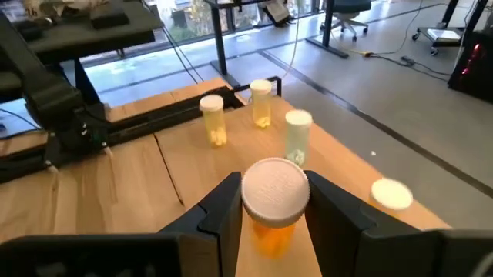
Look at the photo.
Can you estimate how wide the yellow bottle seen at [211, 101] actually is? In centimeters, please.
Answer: 2.2 cm.
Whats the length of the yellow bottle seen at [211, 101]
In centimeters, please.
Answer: 6.6 cm.
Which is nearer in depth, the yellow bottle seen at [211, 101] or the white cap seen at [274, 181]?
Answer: The white cap.
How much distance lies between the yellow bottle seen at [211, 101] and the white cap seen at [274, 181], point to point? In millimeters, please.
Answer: 209 mm.
